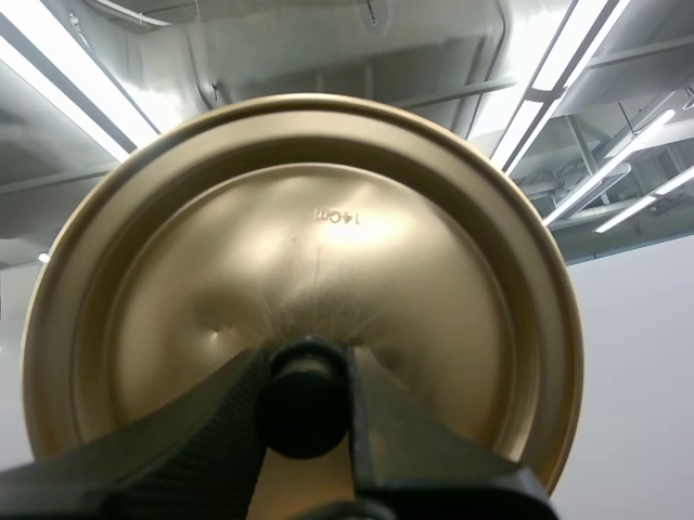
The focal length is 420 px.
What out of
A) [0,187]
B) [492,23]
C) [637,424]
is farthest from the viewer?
[0,187]

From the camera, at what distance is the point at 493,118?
8.024ft

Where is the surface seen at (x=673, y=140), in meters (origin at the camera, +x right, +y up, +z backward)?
(2.351, 0.877, -3.074)

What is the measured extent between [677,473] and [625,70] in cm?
242.0

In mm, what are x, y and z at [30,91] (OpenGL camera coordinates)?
(-1383, 717, -1784)

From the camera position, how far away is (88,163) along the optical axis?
2.243 meters

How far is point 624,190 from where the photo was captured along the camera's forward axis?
424.8 centimetres

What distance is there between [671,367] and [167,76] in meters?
2.076

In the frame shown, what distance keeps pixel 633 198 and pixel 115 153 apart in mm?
4510

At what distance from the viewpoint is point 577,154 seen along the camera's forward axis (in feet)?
11.970

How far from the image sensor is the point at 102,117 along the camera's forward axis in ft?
5.575

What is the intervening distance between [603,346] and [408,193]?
29.8cm

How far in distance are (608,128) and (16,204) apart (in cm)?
420.6

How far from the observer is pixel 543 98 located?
2.018 m

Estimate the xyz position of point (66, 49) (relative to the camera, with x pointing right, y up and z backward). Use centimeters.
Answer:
(-97.3, 71.0, -141.1)

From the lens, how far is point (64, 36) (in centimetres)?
137.5

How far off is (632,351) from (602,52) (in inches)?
85.48

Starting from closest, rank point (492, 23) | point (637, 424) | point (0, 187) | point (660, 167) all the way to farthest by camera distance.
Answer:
point (637, 424), point (492, 23), point (0, 187), point (660, 167)

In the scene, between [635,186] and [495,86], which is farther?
[635,186]

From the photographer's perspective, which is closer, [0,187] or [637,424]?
[637,424]

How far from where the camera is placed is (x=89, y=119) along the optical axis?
168.3 centimetres

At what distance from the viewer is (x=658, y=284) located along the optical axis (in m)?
0.371
